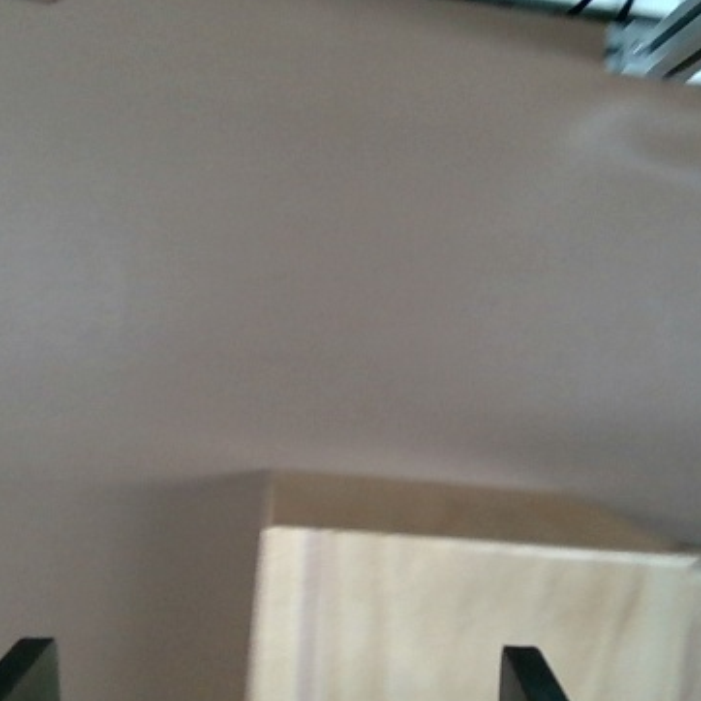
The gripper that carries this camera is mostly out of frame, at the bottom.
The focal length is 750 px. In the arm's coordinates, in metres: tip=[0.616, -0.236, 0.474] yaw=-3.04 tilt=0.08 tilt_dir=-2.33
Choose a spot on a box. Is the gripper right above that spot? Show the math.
Box: at (477, 688)
Going straight down, the gripper lands at: (282, 459)
Offset right in the picture ≈ 0.113 m
Offset up in the picture ≈ -0.118 m
Picture right, in the arm's axes = (cos(yaw), sin(yaw)) = (cos(-3.04), sin(-3.04)) = (-0.995, -0.101)
Picture up, in the arm's axes = (-sin(yaw), cos(yaw)) = (0.101, -0.995)
Move = offset right · picture right + offset up · picture up = 0.113 · (-0.995, -0.101) + (-0.118) · (0.101, -0.995) = (-0.124, 0.106) m
Goal = tip + move = (0.616, -0.236) + (-0.124, 0.106) = (0.492, -0.130) m
Distance to move = √((-0.124)² + 0.106²) = 0.163 m
Lined up (within 0.02 m)? 0.163 ≥ 0.02, so no
